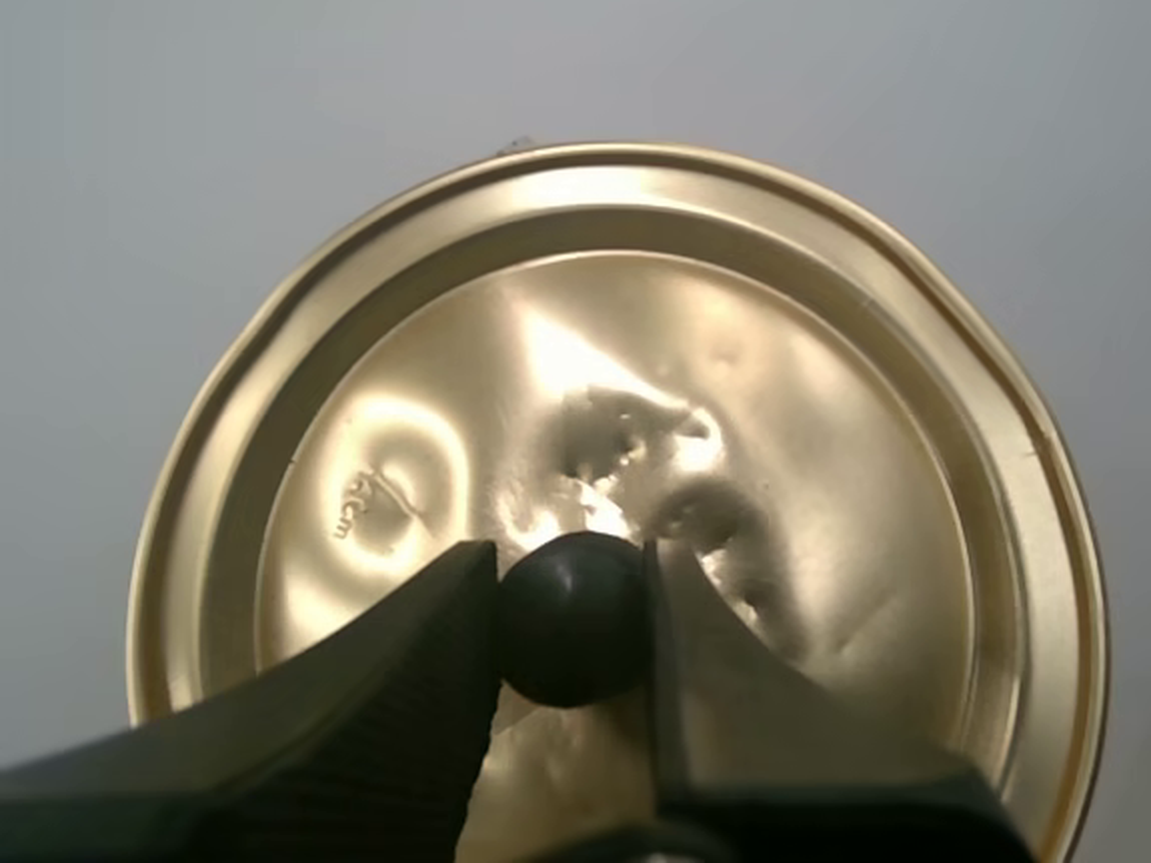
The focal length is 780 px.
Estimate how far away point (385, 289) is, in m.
0.145
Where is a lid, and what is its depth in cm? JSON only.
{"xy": [629, 341], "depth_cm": 14.3}
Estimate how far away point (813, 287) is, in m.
0.140
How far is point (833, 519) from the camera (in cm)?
13.6
